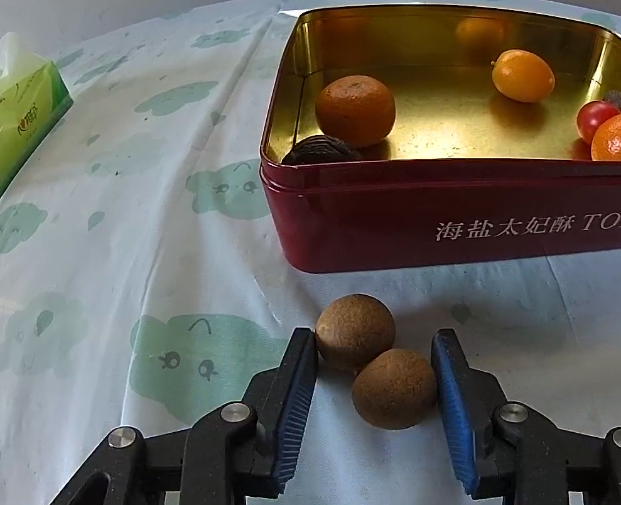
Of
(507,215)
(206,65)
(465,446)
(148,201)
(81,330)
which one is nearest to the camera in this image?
(465,446)

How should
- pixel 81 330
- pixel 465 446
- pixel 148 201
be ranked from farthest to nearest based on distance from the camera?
pixel 148 201 → pixel 81 330 → pixel 465 446

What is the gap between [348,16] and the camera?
221 millimetres

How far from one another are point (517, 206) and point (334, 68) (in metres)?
0.186

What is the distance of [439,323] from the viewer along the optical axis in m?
0.129

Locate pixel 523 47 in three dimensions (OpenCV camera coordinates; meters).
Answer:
(0.151, -0.152, 0.222)

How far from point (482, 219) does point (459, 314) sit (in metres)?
0.035

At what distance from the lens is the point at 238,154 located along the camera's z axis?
0.680ft

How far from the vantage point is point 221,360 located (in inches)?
5.23

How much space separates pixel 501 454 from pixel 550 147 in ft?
0.600

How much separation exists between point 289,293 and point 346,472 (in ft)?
0.227

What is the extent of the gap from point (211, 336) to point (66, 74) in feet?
1.479

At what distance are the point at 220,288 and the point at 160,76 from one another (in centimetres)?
24.9

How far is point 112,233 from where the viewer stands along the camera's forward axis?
7.17 inches

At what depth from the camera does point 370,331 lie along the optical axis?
111mm

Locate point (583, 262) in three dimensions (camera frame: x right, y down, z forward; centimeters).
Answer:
(11.4, 0.5, 13.3)

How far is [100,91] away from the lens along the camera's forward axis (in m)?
0.313

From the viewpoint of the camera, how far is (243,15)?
38.3 centimetres

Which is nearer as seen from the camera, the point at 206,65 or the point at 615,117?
the point at 615,117

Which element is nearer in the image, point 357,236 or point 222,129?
point 357,236

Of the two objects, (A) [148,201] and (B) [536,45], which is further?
(B) [536,45]

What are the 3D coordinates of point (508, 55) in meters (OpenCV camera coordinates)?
(0.118, -0.122, 0.192)

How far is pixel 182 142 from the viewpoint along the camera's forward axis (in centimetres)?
22.3
